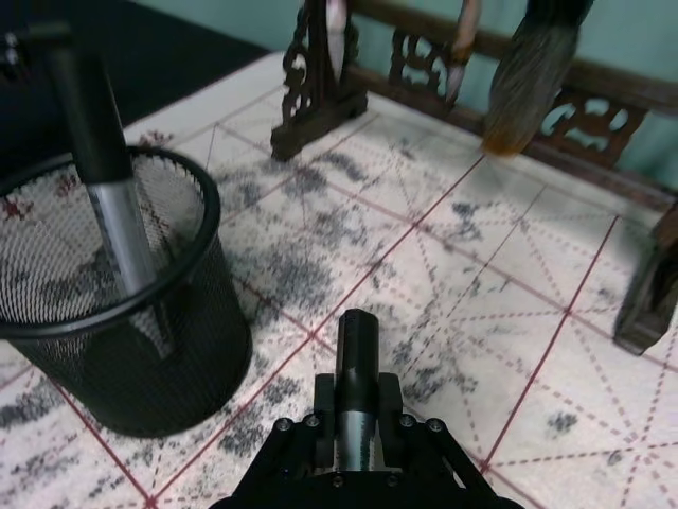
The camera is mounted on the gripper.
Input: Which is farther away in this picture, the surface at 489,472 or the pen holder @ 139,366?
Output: surface at 489,472
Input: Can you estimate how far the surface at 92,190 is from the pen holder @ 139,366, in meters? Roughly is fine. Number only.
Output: 0.07
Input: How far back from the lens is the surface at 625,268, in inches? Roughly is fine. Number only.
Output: 10
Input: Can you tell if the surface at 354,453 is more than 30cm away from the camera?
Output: no
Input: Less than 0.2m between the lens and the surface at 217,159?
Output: no
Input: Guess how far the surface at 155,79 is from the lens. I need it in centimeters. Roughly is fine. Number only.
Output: 40
